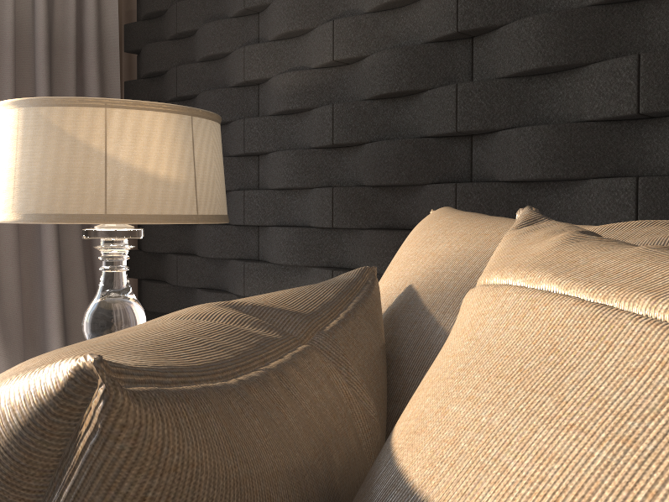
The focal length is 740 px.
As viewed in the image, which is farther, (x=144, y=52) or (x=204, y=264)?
(x=144, y=52)

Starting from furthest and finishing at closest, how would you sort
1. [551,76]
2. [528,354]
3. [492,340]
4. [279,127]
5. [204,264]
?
[204,264]
[279,127]
[551,76]
[492,340]
[528,354]

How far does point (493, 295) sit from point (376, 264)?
127cm

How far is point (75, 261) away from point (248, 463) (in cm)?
250

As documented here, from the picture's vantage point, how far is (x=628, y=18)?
46.9 inches

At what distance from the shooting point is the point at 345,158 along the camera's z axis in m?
1.80

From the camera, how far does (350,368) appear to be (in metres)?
0.55

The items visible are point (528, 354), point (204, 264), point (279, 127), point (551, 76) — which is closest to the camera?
point (528, 354)

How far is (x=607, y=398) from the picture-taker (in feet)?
0.82

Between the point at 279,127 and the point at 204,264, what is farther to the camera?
the point at 204,264

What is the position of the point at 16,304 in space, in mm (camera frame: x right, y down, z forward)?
(-1013, 169, 2502)

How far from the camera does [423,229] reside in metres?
0.84

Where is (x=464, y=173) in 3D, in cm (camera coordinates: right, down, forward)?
(27, -16, 150)

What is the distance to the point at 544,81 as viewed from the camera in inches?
52.4

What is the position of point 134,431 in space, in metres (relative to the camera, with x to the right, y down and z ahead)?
(-0.06, 0.05, 0.22)

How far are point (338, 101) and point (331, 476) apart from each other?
1.50m

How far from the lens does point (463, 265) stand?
69 cm

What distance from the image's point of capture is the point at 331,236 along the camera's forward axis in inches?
72.6

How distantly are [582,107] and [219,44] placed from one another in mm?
1255

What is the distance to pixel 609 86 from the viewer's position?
3.91ft

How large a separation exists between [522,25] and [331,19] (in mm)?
627

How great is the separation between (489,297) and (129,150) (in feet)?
3.67

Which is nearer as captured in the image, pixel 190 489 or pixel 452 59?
pixel 190 489
